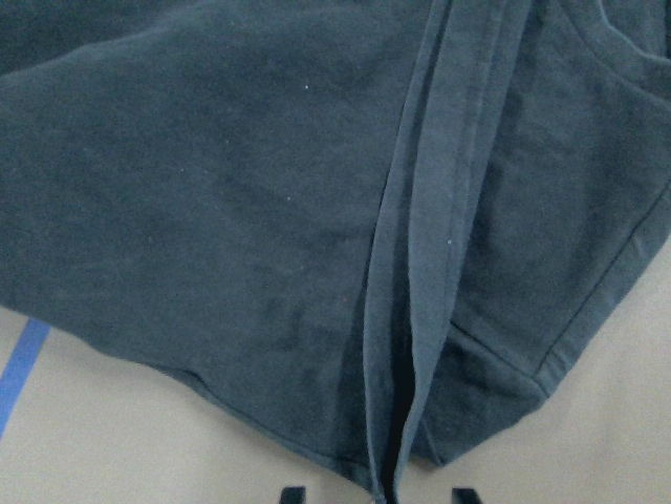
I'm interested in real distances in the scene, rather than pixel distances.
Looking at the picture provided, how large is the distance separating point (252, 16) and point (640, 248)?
0.183 meters

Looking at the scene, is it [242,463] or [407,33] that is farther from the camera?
[407,33]

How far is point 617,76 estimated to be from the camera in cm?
20.2

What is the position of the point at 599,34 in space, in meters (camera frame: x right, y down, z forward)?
(0.111, -0.091, 0.204)

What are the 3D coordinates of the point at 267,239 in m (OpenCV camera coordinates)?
(-0.027, -0.004, 0.188)

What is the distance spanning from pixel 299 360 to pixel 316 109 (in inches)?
3.94

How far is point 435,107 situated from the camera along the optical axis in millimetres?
194

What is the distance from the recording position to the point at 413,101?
19.9 cm

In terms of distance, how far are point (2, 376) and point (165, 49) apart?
143 mm

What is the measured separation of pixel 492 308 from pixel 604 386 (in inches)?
2.09

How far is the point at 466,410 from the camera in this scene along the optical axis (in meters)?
0.184

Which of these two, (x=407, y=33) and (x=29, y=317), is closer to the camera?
(x=29, y=317)

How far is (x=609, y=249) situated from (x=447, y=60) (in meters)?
0.100

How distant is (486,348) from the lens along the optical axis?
18.7 centimetres

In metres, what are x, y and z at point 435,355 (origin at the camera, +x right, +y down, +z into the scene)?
(0.035, 0.038, 0.174)

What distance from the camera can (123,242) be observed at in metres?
0.185

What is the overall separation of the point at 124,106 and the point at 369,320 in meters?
0.128

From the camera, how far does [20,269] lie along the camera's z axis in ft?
0.585

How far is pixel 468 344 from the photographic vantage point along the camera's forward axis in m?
0.187

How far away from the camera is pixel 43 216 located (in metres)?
0.181
